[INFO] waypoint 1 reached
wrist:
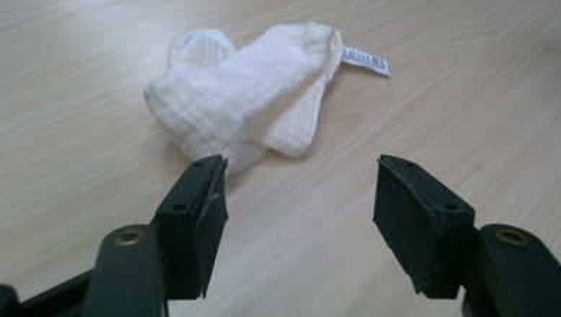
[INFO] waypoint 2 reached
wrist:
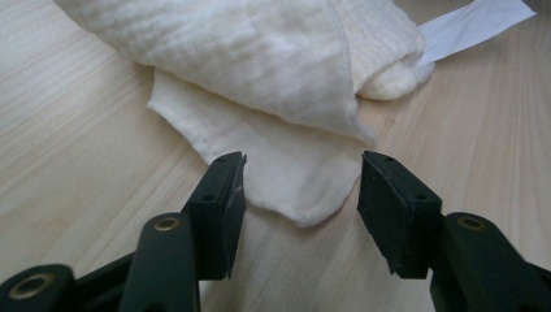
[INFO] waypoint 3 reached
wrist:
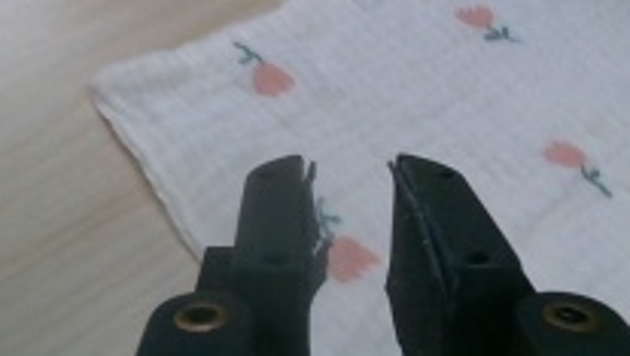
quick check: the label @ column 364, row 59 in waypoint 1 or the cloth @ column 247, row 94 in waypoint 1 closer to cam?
the cloth
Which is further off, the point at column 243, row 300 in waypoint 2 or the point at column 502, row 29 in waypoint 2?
the point at column 502, row 29 in waypoint 2
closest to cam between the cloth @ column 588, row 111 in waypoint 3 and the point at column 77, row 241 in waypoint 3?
the point at column 77, row 241 in waypoint 3
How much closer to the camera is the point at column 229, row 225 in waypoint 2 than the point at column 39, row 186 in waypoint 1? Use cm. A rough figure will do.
11 centimetres
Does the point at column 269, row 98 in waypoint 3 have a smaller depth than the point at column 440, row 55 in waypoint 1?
yes
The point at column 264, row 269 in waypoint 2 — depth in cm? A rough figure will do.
approximately 10 centimetres
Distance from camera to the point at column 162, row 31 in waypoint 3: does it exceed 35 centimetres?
no
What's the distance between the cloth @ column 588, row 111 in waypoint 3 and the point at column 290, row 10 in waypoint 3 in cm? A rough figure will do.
approximately 12 centimetres
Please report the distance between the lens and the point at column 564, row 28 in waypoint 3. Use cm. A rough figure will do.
approximately 29 centimetres
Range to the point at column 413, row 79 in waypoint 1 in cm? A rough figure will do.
approximately 29 centimetres
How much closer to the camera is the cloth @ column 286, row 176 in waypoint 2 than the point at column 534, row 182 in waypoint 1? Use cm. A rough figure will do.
14 centimetres
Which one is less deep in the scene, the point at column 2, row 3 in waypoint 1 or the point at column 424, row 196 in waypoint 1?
the point at column 424, row 196 in waypoint 1
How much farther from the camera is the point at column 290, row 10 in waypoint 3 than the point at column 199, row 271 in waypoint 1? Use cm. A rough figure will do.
20 centimetres
